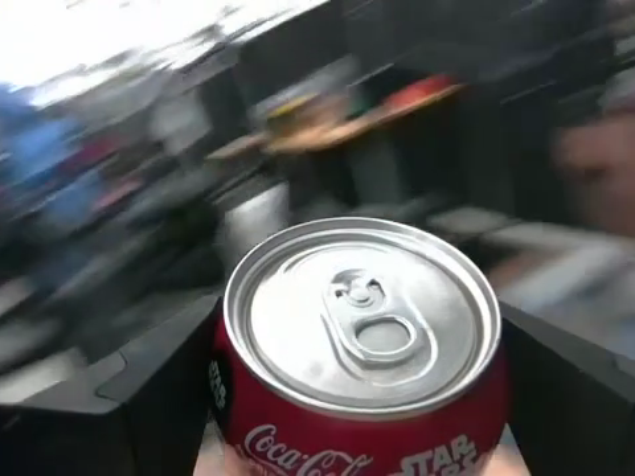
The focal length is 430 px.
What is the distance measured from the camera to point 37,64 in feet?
9.031

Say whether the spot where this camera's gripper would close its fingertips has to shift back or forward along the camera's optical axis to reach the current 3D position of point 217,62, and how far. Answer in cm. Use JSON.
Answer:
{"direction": "forward", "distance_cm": 277.2}

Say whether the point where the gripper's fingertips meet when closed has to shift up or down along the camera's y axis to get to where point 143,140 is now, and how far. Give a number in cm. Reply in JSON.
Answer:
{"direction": "up", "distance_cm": 68.0}

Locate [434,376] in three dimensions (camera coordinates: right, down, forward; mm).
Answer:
(20, 24, 75)

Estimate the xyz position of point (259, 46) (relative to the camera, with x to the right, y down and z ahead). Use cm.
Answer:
(-38.9, -128.5, 287.9)

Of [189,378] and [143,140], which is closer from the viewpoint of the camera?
[189,378]

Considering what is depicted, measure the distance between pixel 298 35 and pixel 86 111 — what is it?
149.4 cm

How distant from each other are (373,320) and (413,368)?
1.2cm

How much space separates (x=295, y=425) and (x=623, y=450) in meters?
0.049

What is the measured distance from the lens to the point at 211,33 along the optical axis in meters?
2.898

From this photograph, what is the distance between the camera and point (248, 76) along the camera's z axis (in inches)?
114.66

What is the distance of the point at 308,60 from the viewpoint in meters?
2.874

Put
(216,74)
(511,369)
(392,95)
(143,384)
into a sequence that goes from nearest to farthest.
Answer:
(143,384) < (511,369) < (392,95) < (216,74)

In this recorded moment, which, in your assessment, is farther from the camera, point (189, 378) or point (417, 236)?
point (417, 236)

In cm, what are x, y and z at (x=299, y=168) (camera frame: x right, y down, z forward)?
(-11.6, -44.2, 273.6)

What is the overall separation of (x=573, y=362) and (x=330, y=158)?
2.657 meters

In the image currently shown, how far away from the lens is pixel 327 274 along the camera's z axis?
0.300 ft

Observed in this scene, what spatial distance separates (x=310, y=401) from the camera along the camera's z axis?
2.72 inches

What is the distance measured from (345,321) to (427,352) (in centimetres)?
1.6

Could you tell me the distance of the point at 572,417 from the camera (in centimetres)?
7.2

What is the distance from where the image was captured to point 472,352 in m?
0.079

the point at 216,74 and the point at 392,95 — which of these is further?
the point at 216,74

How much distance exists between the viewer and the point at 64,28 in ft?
9.091

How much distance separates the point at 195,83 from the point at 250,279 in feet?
10.142

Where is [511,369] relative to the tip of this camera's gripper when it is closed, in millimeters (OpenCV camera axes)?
(31, 7, -21)

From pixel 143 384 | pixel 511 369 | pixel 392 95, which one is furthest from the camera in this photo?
pixel 392 95

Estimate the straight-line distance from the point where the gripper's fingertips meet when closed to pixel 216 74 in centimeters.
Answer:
307.5
